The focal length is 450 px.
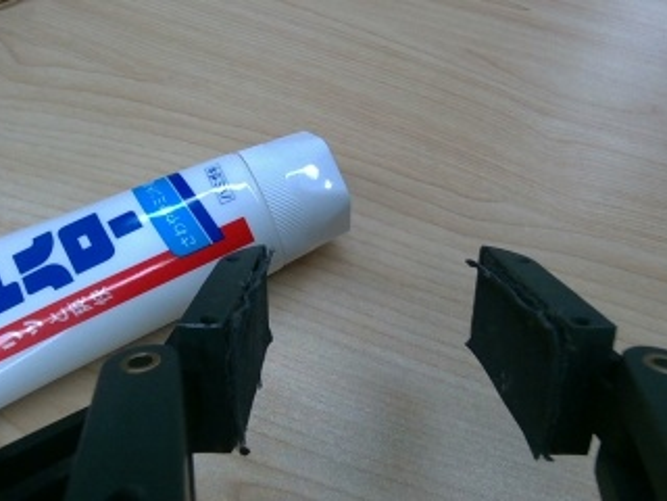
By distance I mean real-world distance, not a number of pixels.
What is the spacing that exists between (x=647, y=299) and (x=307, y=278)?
0.403 ft

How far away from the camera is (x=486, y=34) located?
0.24 meters

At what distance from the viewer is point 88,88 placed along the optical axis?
0.20 meters

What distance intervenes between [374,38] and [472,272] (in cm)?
14.1

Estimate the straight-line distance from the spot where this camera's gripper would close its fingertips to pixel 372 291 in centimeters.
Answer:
4.5

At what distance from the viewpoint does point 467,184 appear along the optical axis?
0.610 ft

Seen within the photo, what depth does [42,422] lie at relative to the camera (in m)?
0.13

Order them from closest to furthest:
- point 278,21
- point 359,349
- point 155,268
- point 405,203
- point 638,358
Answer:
point 638,358, point 155,268, point 359,349, point 405,203, point 278,21

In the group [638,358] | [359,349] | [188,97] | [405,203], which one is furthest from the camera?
[188,97]

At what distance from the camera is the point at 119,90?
200 mm

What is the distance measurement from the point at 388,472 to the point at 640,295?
0.371 feet

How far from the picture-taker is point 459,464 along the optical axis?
5.08 inches

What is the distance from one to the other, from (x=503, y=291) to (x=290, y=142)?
8.0 centimetres

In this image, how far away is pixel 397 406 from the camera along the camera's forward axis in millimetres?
136

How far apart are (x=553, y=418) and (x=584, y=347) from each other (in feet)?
0.04

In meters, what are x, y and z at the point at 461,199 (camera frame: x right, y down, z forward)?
(0.051, -0.020, 0.181)

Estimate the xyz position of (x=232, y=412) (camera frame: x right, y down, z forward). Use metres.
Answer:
(-0.016, 0.026, 0.072)

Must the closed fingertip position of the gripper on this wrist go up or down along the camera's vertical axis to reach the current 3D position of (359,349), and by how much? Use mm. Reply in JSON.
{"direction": "down", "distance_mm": 25}

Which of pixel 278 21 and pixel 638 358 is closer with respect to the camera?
pixel 638 358

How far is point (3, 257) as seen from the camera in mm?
123

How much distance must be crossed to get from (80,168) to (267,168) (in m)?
0.09

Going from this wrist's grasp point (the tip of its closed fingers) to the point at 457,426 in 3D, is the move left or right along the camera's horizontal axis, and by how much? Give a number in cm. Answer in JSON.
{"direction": "right", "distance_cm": 2.8}

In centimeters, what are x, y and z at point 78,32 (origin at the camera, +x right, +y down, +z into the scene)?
(-12.5, -10.7, 22.0)

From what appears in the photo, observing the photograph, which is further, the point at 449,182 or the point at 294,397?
the point at 449,182

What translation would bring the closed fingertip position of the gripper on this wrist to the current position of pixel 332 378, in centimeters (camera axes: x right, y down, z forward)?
(-0.9, 3.3, 2.7)

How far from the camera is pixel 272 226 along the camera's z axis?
12.9cm
